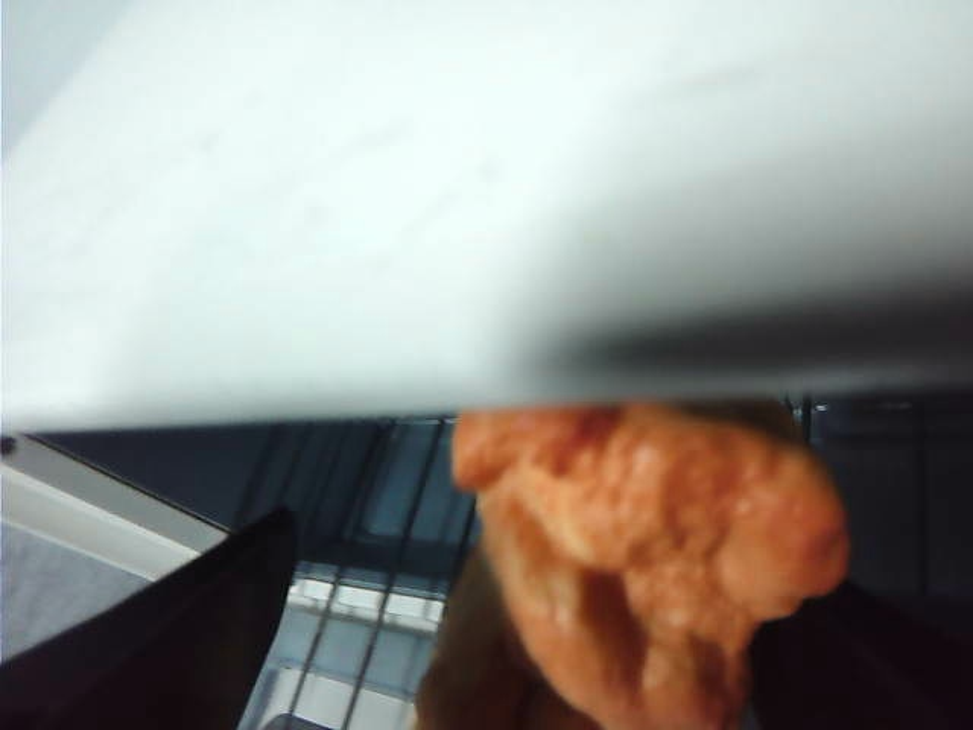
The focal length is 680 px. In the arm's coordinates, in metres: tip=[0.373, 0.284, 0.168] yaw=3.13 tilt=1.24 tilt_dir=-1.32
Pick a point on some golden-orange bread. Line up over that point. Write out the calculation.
Golden-orange bread: pixel (649, 531)
Spot straight below the gripper: (504, 527)
Error right in the image ≈ 0.037 m
Error up in the image ≈ -0.027 m
Image right, in the arm's axes = (cos(yaw), sin(yaw)) = (cos(3.13), sin(3.13)) = (-1.000, 0.012)
Image up, in the arm's axes = (-sin(yaw), cos(yaw)) = (-0.012, -1.000)
Move = error right × image right + error up × image up = 0.037 × (-1.000, 0.012) + (-0.027) × (-0.012, -1.000) = (-0.037, 0.027) m
Target = tip + move = (0.373, 0.284) + (-0.037, 0.027) = (0.336, 0.311) m
Distance to move = √((-0.037)² + 0.027²) = 0.046 m
Lined up to begin with (within 0.02 m)? 0.046 ≥ 0.02, so no
